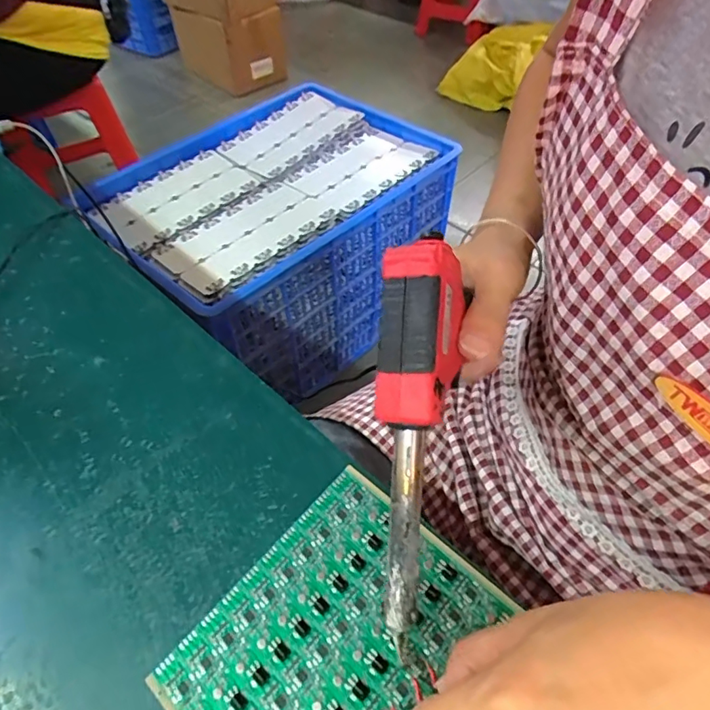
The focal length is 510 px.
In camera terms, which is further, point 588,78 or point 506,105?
point 506,105

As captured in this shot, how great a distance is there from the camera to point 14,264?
1.358 feet

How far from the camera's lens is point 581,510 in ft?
1.02

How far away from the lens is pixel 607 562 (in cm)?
30.9

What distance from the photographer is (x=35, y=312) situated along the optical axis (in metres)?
0.38

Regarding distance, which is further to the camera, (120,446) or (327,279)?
(327,279)

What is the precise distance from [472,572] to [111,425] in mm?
232

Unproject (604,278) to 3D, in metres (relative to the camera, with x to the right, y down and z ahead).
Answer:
(0.110, -0.034, 0.225)

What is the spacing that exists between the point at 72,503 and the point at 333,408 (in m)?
0.22

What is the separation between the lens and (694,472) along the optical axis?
8.65 inches

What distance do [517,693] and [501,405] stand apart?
233 mm

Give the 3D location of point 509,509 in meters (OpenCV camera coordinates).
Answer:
(0.107, 0.107, 0.354)

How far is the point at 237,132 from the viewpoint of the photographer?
3.717ft

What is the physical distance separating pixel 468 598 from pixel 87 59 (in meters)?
1.30

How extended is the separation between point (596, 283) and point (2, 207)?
48.4cm

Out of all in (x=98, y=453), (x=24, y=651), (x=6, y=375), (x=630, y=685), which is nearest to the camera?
(x=630, y=685)

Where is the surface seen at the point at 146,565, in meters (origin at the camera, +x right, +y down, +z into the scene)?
(-0.111, 0.112, 0.274)

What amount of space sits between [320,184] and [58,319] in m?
0.71

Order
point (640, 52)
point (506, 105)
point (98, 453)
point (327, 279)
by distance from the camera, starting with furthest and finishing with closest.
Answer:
point (506, 105)
point (327, 279)
point (98, 453)
point (640, 52)

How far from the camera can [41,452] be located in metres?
0.32

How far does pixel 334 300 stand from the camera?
3.380 ft

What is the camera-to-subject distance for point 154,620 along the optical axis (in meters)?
0.26

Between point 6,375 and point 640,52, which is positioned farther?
point 6,375
